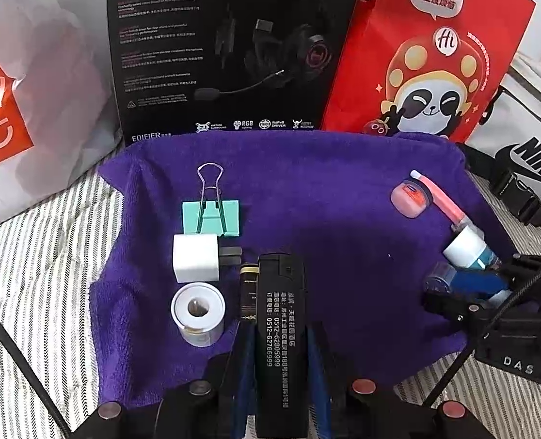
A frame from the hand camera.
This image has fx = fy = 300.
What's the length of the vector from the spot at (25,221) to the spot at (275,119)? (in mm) 268 millimeters
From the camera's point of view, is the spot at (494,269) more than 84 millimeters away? yes
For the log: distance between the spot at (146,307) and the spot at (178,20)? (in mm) 214 millimeters
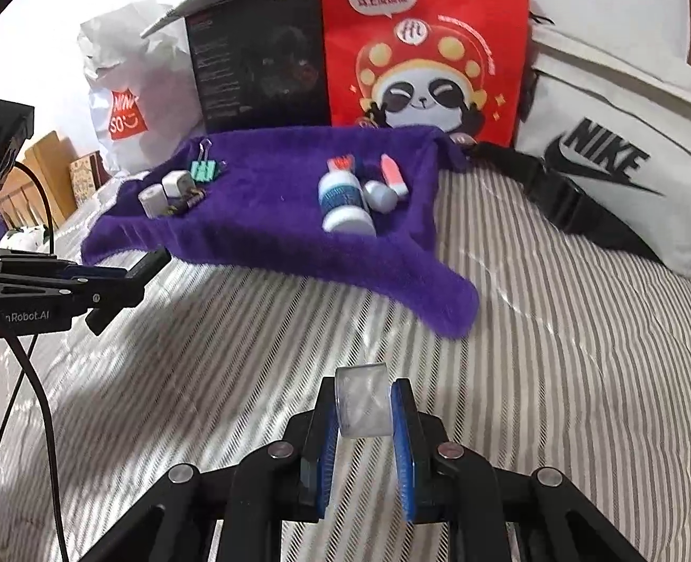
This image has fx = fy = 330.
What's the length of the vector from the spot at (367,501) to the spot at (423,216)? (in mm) 178 millimeters
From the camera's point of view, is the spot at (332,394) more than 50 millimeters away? yes
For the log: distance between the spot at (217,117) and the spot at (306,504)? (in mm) 510 millimeters
